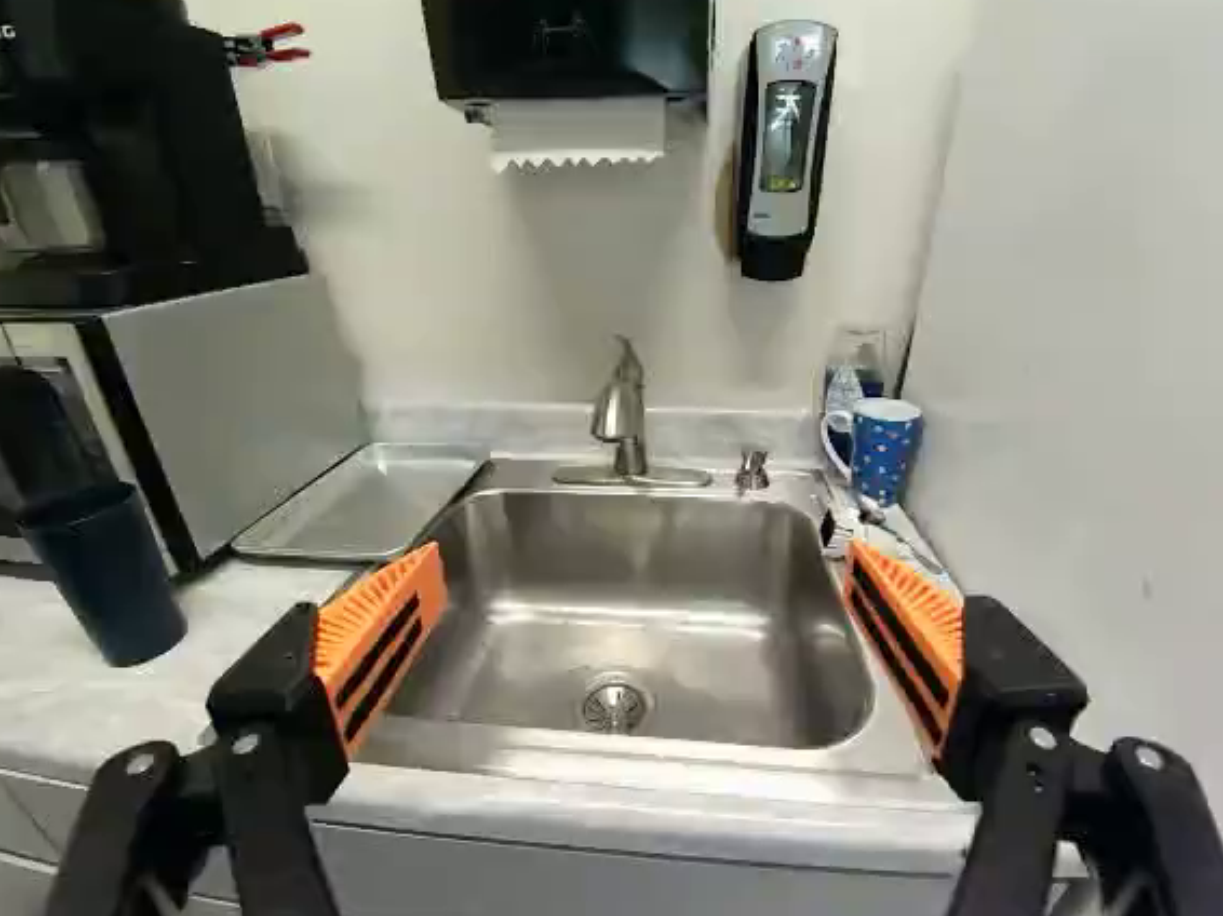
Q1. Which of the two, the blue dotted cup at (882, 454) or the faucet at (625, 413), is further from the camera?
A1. I'd go with the blue dotted cup.

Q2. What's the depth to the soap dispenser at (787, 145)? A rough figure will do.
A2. 65 cm or so.

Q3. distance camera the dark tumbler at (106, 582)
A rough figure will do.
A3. Depth: 46 cm.

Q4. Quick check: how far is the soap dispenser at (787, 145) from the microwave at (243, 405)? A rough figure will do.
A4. That's roughly 77 cm.

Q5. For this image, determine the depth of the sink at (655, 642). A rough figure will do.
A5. Roughly 79 cm.

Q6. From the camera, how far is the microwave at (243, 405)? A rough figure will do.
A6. Looks like 66 cm.

